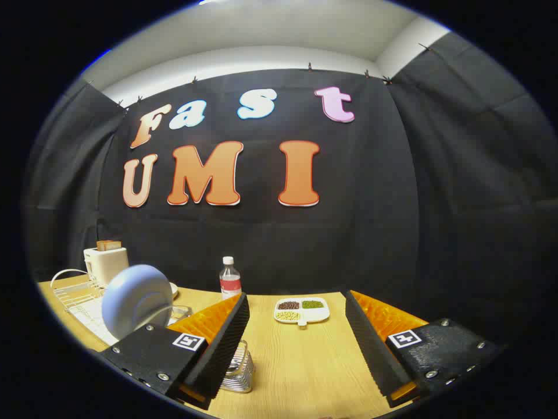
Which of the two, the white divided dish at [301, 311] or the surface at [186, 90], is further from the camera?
The surface at [186, 90]
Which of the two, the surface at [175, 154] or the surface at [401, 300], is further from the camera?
The surface at [175, 154]
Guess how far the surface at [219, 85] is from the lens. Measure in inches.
31.2 inches
